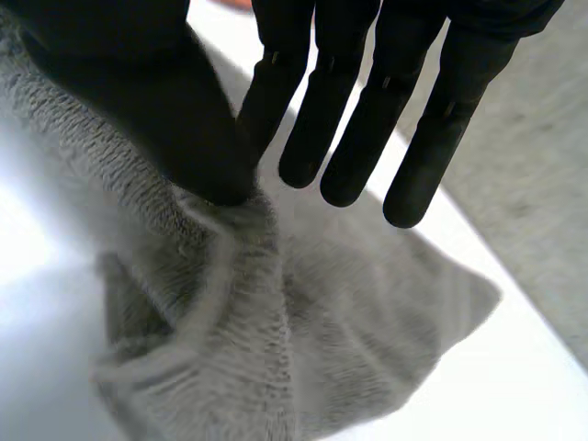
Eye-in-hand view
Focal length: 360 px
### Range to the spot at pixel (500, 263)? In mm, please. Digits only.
569

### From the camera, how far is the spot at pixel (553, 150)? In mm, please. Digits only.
514

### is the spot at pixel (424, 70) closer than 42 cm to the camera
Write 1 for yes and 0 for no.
0

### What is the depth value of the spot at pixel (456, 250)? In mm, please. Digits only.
474

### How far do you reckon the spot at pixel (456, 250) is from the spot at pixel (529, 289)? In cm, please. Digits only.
17.8

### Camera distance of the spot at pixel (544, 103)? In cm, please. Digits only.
51.6

